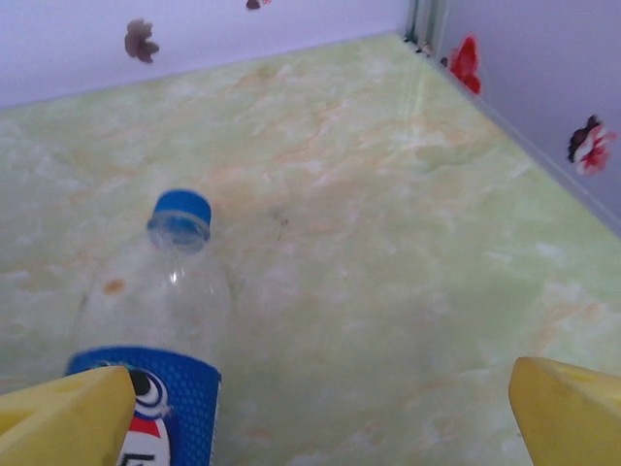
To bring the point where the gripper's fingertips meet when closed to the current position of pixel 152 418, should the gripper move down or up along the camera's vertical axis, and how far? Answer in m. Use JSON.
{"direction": "down", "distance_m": 0.024}

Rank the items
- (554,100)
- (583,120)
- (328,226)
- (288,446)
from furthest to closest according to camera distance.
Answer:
(554,100) → (583,120) → (328,226) → (288,446)

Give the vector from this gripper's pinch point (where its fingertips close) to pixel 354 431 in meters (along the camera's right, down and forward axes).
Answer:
(0.016, 0.049, 0.069)

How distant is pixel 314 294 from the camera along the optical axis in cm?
20.7

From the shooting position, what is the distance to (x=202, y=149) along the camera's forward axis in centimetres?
29.5

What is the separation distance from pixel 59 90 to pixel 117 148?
0.158 m

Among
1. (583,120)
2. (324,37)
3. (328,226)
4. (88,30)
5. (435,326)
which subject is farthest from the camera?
(324,37)

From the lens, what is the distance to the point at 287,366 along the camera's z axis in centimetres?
18.2

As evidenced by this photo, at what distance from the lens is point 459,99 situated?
0.322 metres

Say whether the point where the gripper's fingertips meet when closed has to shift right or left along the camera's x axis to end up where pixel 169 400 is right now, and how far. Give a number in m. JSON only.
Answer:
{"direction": "left", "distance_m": 0.050}

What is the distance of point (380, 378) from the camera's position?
17.6cm

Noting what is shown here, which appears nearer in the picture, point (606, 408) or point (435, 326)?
point (606, 408)

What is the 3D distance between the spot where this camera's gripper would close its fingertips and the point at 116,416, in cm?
4.9

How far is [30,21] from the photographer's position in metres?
0.344

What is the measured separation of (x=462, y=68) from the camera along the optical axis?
0.423 metres

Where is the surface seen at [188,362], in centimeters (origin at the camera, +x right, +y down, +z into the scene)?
(-4.5, 4.7, 13.6)

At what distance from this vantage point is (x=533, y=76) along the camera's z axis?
13.14 inches

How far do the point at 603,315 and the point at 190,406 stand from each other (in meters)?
0.200

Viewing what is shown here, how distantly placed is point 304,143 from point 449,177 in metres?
0.111

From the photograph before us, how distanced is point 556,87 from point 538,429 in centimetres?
32.4

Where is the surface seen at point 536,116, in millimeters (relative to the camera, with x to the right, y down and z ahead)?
(203, -106, 341)

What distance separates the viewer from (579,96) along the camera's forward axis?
296 mm

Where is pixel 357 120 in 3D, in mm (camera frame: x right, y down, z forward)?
(36, -92, 309)

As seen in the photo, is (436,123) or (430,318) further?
(436,123)

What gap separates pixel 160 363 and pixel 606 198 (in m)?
0.337

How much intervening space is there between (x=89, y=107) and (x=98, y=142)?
0.202ft
